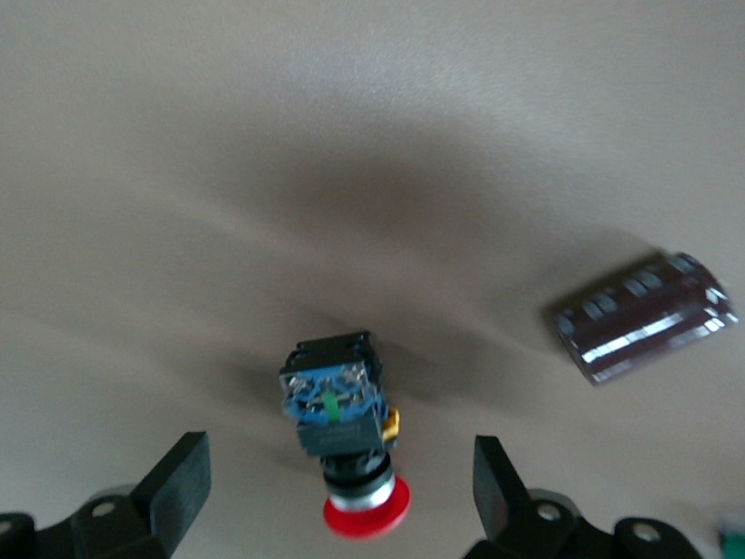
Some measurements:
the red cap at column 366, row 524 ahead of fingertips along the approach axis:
0.016 meters
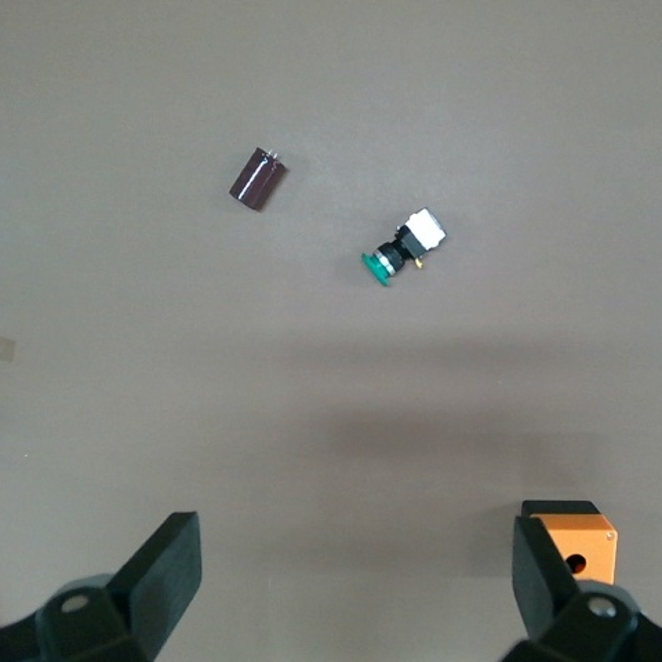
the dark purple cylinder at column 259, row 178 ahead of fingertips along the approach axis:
0.351 meters
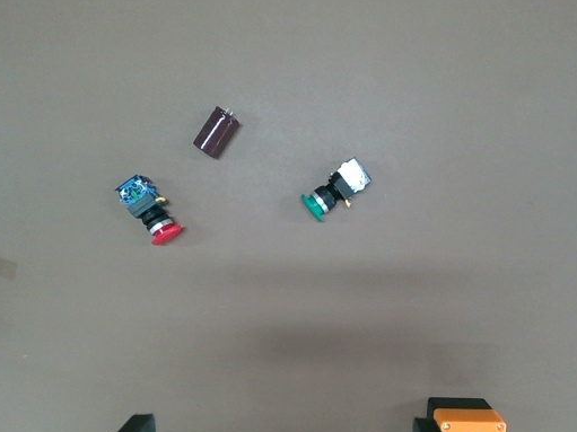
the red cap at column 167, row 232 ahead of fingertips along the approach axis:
0.355 meters
